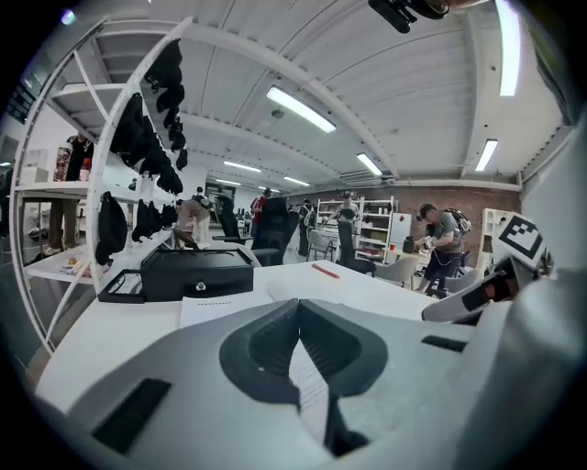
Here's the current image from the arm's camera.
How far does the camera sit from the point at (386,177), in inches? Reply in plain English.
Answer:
The camera sees the point at (386,177) at a depth of 149.7 in.
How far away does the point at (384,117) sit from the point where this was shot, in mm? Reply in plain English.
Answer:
The depth of the point at (384,117) is 1713 mm.
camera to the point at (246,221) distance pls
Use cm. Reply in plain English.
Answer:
The camera is separated from the point at (246,221) by 501.4 cm.
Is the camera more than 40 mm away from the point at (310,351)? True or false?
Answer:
true
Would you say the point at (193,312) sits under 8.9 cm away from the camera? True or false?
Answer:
false
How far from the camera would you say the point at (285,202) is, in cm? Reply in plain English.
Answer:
The point at (285,202) sits 113.1 cm from the camera.
